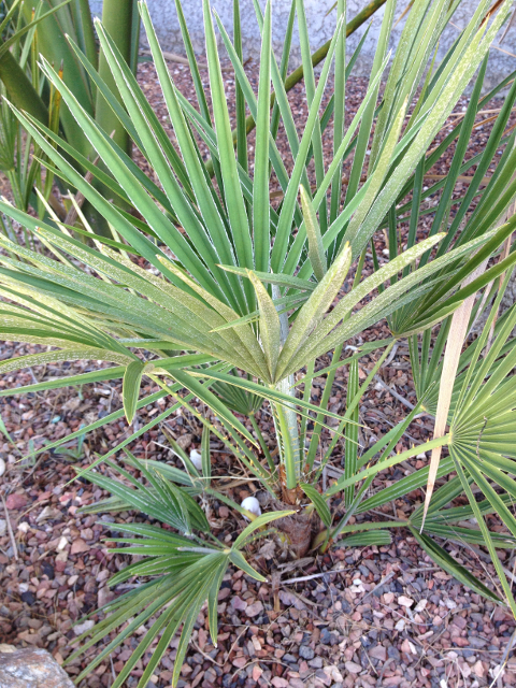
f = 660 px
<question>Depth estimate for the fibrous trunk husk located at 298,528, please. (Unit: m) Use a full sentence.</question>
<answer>The distance between the lens and the fibrous trunk husk located at 298,528 is 0.888 meters.</answer>
